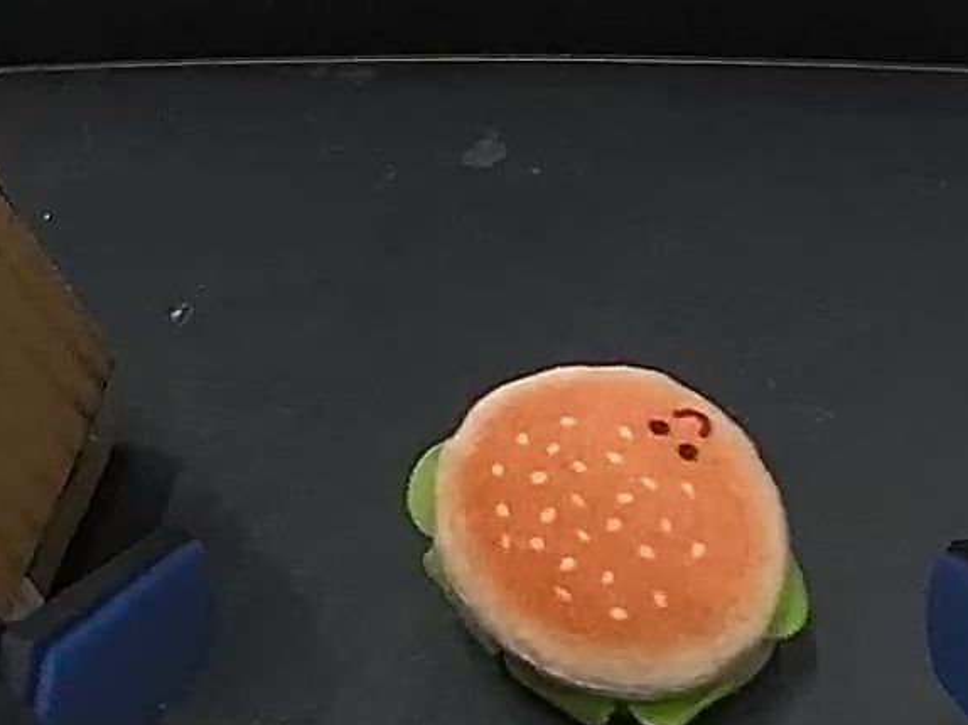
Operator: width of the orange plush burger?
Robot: 60 millimetres
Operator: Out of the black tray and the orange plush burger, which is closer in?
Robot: The orange plush burger
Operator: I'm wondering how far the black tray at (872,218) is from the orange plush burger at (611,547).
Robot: 99 millimetres
